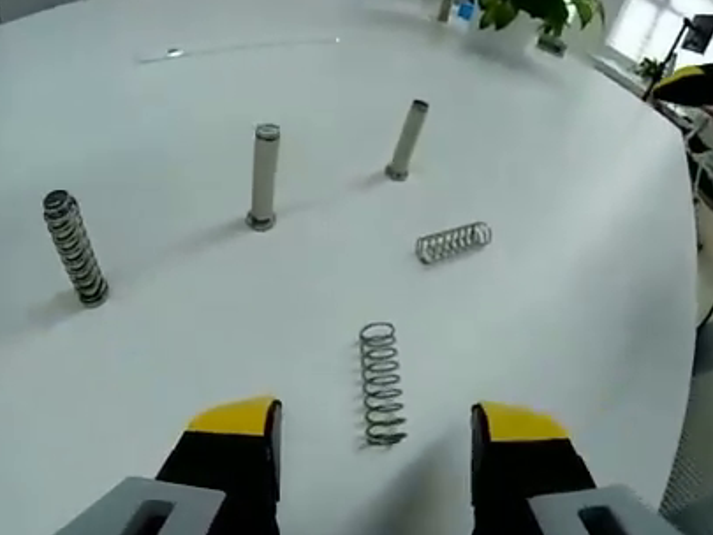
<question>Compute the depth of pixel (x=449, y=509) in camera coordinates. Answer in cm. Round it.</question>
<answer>It's roughly 12 cm from the lens.</answer>
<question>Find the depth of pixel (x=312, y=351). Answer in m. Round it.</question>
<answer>0.16 m from the camera.</answer>
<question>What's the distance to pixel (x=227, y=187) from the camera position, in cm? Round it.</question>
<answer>It's roughly 21 cm from the lens.</answer>
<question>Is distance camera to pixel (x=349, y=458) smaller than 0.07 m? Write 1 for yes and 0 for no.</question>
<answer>0</answer>
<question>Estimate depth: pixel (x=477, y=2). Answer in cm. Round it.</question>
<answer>Depth: 56 cm.</answer>
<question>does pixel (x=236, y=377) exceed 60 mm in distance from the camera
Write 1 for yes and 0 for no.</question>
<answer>1</answer>
